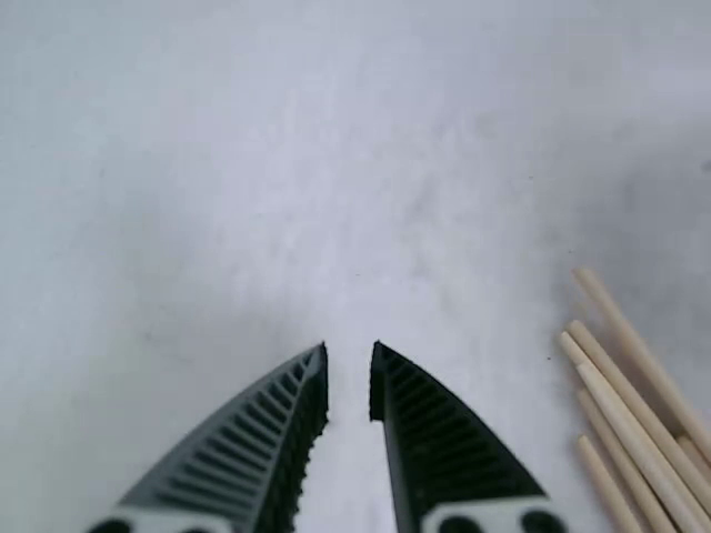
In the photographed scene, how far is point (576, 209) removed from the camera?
0.175 metres

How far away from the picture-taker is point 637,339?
15.9 centimetres

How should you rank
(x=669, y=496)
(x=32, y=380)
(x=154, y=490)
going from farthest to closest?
(x=32, y=380)
(x=669, y=496)
(x=154, y=490)

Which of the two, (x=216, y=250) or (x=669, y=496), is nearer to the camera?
(x=669, y=496)

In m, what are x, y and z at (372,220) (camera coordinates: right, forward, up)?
(0.010, 0.182, 0.014)

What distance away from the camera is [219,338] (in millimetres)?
178

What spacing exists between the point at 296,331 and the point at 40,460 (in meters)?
0.099

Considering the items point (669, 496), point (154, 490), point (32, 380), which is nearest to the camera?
point (154, 490)

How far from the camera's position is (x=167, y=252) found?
188mm

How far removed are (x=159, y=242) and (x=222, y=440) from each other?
0.363 ft

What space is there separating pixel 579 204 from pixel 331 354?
0.100m

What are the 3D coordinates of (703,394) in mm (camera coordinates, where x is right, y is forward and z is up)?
(112, 158, -42)

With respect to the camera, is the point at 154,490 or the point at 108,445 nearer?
the point at 154,490

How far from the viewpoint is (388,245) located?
0.179 metres

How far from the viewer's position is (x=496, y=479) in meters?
0.086

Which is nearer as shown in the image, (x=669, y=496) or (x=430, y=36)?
(x=669, y=496)

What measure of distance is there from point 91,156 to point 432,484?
0.181 m

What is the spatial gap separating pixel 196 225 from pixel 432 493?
136 millimetres

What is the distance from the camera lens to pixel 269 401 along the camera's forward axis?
0.109 meters

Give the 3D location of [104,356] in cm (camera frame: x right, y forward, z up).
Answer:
(-8.5, 18.1, -3.5)

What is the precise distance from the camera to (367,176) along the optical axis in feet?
0.610

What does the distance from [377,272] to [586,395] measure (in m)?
0.077

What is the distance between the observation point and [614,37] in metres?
0.187
